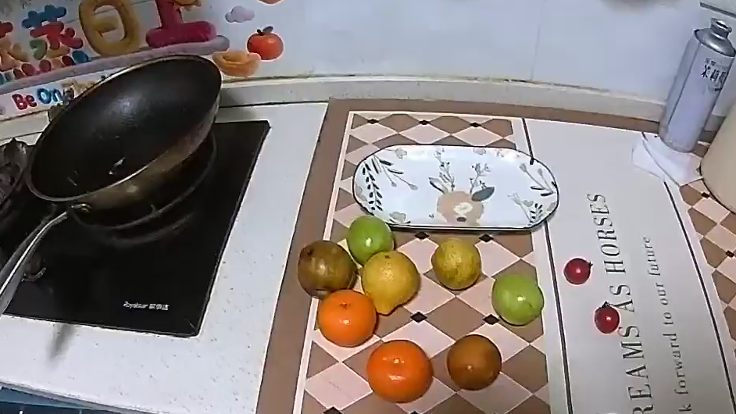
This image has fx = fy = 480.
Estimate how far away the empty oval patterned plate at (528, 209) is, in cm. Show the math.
Physical size ~ 28.1 cm
Edges: (351, 185), (557, 188)
Size in pixels = sqrt((557 - 351)**2 + (188 - 185)**2) = 206 px
Depth = focal length * physical size / size in pixels = 480 * 28.1 / 206 = 65.5 cm
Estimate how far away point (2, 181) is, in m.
0.69
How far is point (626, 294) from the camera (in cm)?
54.4
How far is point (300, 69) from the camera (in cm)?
75.1
